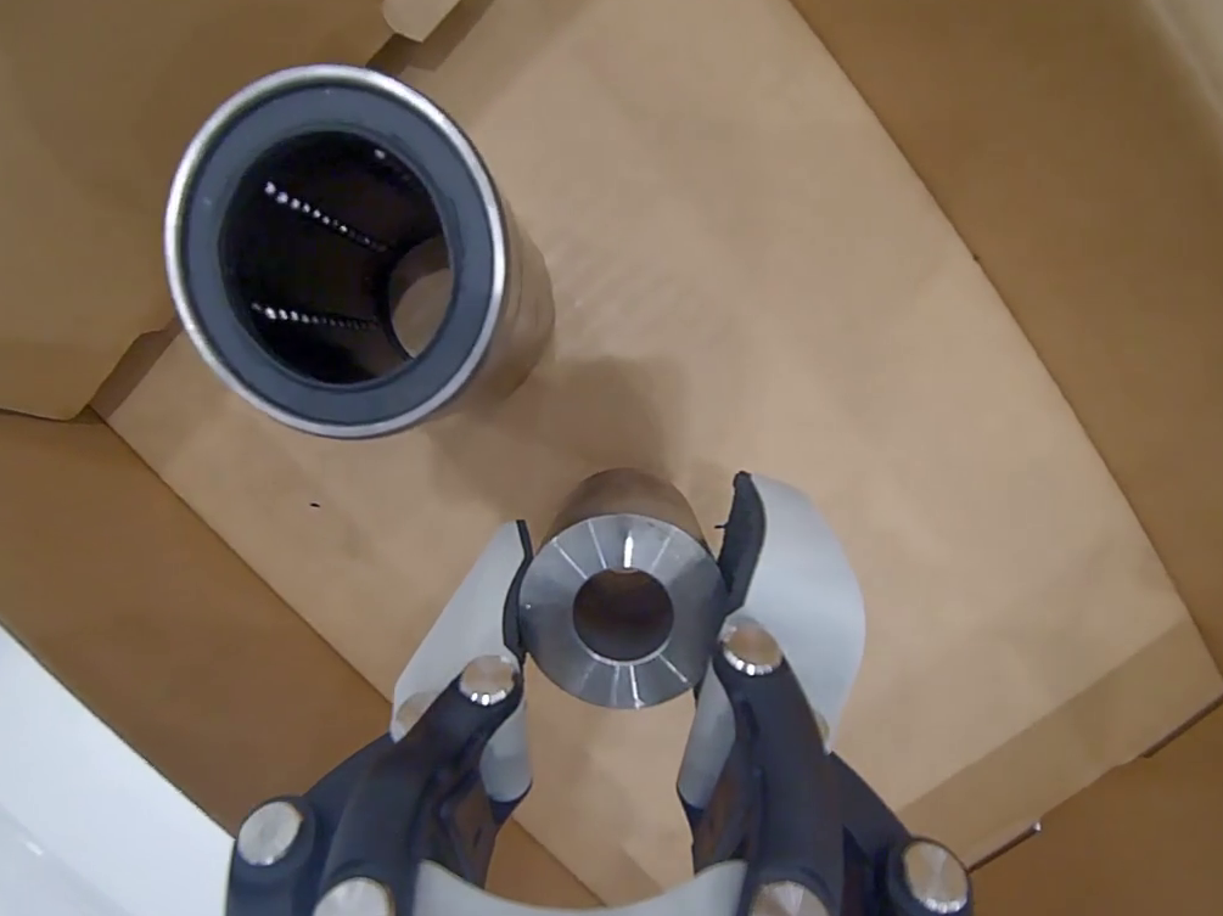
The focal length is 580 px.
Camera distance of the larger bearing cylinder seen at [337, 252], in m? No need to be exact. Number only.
0.11
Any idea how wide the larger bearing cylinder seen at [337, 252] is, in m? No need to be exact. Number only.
0.05
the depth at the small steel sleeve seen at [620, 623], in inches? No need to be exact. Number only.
4
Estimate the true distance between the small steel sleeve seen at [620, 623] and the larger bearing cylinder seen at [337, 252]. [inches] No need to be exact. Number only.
4
